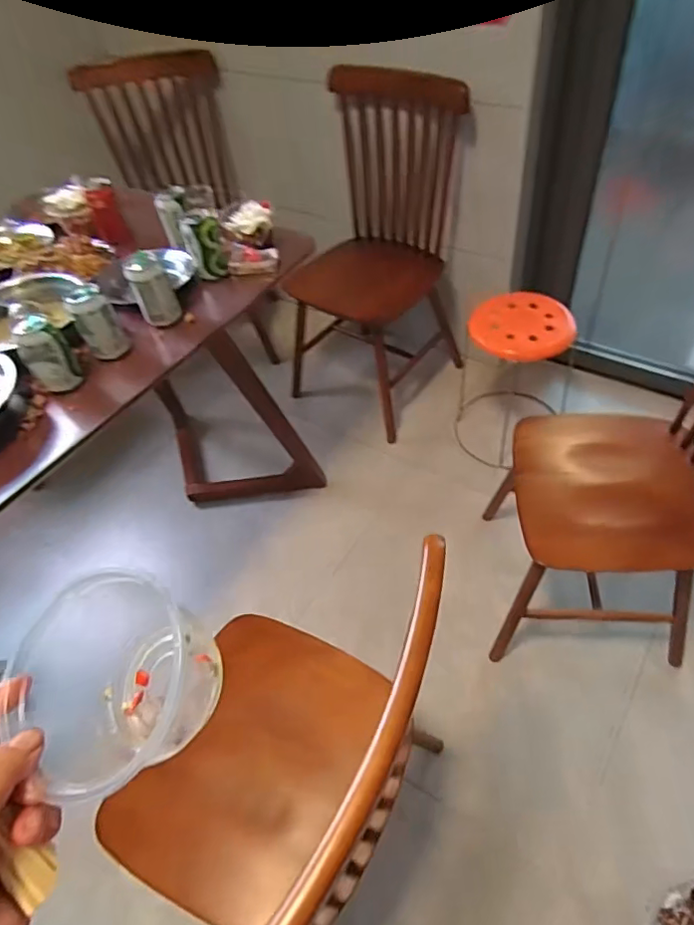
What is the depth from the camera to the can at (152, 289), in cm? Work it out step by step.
Opposite edges: (134, 252), (170, 327)
True span across the view ≈ 14.8 cm
Span in pixels = √((170 - 134)² + (327 - 252)²) = 83 px
Focal length ≈ 550 px
Depth = focal length · true span / span in pixels = 550 · 14.8 / 83 = 98.1 cm
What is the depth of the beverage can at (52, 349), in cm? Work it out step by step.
Opposite edges: (24, 315), (68, 393)
True span across the view ≈ 14.3 cm
Span in pixels = √((68 - 24)² + (393 - 315)²) = 90 px
Depth = focal length · true span / span in pixels = 550 · 14.3 / 90 = 87.4 cm
